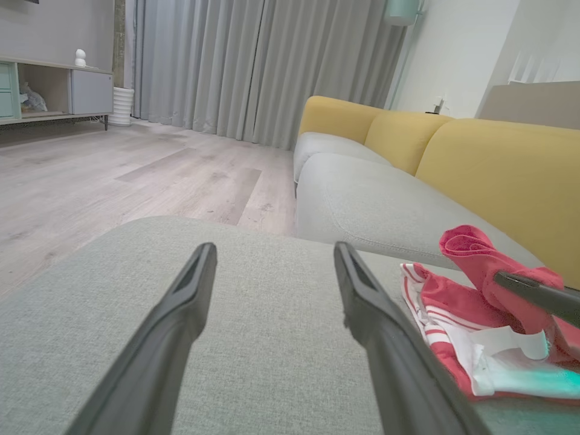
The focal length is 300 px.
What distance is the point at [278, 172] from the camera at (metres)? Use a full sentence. The point at [278, 172] appears at a camera distance of 2.475 metres.
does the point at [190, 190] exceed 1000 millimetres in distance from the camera Yep
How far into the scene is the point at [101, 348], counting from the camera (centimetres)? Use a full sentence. The point at [101, 348] has a depth from the camera of 20.5 centimetres.
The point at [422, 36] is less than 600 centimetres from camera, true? Yep
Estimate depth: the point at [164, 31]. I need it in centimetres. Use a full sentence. From where the picture was taken, the point at [164, 31] is about 320.5 centimetres away.
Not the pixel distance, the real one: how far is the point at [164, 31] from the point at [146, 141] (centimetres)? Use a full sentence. From the point at [164, 31] to the point at [146, 141] it is 157.0 centimetres.
